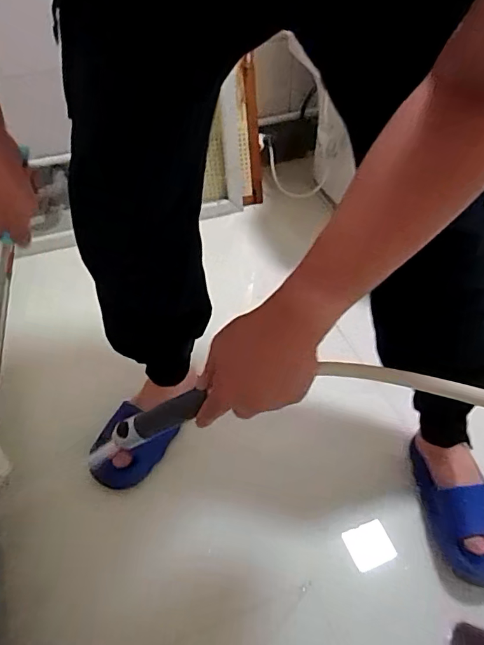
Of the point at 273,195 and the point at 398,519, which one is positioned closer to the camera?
the point at 398,519

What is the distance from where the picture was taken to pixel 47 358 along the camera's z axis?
36.74 inches

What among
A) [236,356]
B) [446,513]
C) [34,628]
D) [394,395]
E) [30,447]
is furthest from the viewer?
[394,395]

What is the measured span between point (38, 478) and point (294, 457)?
0.544m

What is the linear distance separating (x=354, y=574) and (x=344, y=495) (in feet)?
0.514

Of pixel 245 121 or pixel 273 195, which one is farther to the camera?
pixel 273 195

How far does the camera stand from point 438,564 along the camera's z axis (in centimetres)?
74.8

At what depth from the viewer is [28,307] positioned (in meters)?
0.947

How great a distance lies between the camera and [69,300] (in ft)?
3.189

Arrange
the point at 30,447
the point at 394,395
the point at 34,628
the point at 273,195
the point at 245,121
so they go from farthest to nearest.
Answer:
the point at 273,195 > the point at 245,121 > the point at 394,395 > the point at 30,447 > the point at 34,628

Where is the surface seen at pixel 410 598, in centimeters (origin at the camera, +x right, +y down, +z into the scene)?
(28.8, 47.2, 74.8)

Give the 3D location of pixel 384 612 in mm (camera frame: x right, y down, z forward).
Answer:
(250, 508, 766)

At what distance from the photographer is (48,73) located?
1.115 m

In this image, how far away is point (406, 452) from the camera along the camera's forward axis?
90.1cm

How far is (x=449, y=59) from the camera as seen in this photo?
337 millimetres

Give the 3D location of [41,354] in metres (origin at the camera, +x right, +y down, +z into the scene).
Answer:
(-0.400, 0.068, 0.932)

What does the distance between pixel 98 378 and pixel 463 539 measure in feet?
2.409

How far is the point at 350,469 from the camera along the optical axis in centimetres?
96.9

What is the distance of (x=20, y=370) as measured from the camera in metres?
0.911

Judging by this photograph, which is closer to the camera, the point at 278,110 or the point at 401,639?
the point at 401,639

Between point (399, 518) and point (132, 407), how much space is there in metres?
0.561

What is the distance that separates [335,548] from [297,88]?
133.9cm

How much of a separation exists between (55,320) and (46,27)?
2.197 ft
